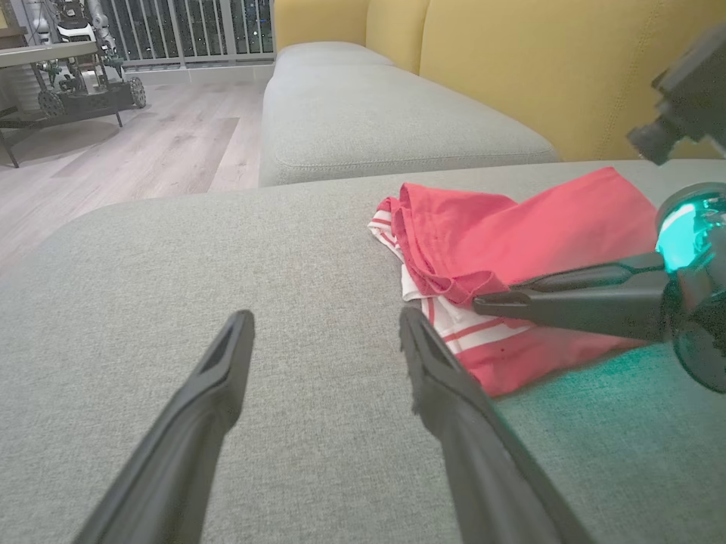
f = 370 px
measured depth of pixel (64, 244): 35 cm
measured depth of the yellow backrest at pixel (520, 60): 91 cm
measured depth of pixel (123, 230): 36 cm
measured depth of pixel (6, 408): 18 cm
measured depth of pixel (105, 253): 32 cm
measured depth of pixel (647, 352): 23 cm
